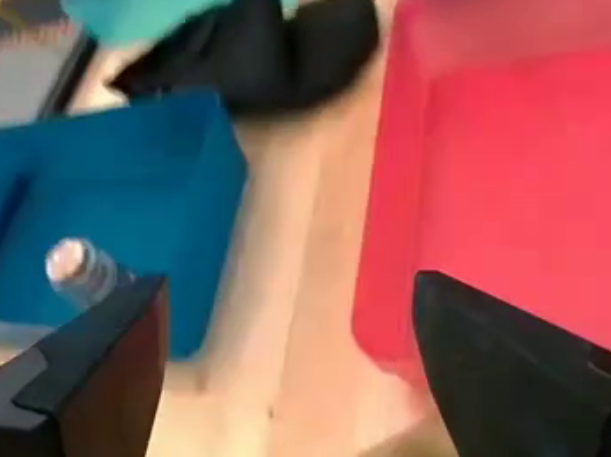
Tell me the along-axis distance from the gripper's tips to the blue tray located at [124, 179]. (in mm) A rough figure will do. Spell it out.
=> three hundred eighty-three millimetres
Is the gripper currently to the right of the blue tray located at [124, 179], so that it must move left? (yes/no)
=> yes
